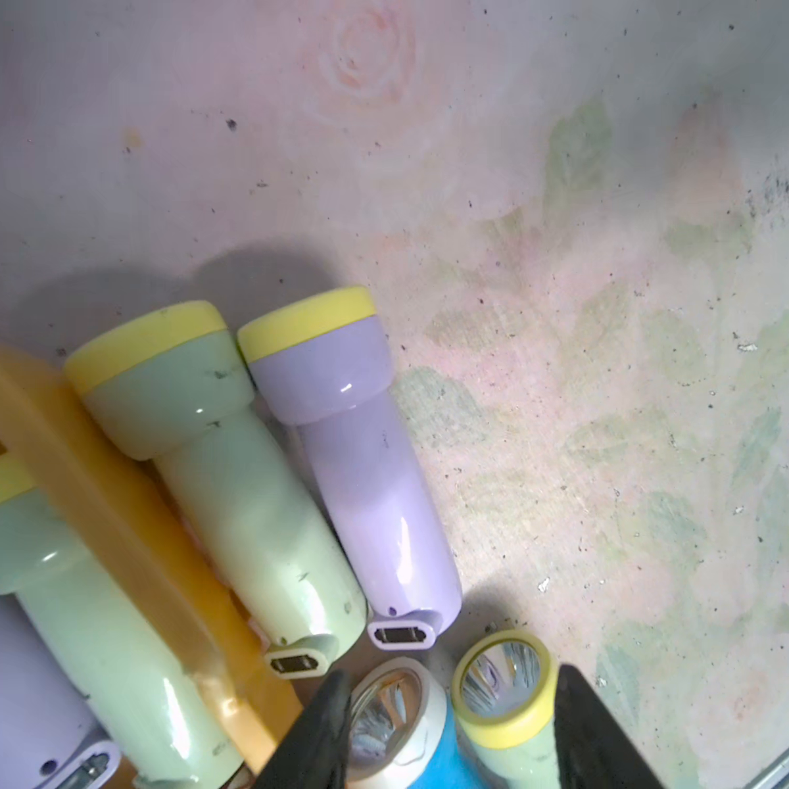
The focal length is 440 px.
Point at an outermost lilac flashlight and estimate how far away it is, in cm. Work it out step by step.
Pixel: (315, 349)
Edges: (297, 301), (433, 641)
Size in the image = √((433 − 297)² + (641 − 301)²) = 366 px
Physical size ≈ 11.5 cm
Depth = focal length × physical size ÷ size in the image = 440 × 11.5 ÷ 366 = 13.8 cm
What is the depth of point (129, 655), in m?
0.134
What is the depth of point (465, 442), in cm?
19.1
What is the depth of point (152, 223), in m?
0.153
